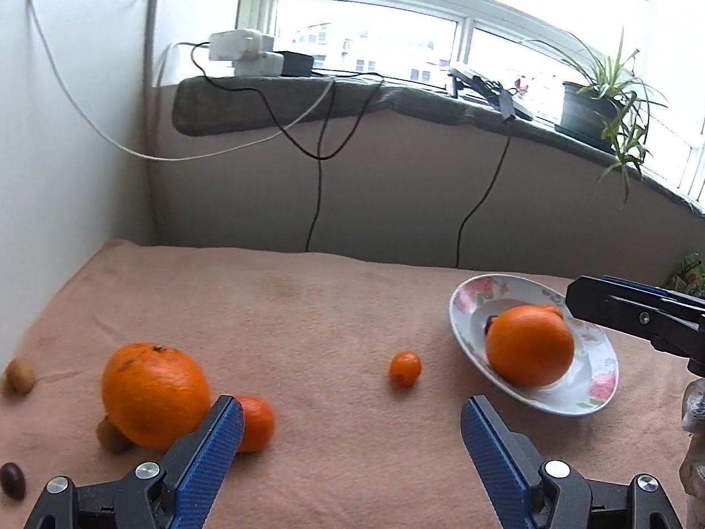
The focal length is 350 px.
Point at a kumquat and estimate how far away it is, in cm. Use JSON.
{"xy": [405, 369], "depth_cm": 25.2}
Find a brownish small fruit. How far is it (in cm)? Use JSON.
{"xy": [110, 436], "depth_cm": 17.1}
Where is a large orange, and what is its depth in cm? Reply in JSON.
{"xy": [155, 393], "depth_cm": 16.4}
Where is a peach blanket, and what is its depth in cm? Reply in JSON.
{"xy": [337, 524], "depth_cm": 16.7}
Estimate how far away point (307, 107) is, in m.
0.406
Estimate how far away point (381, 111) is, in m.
0.415
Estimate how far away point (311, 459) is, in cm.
20.2
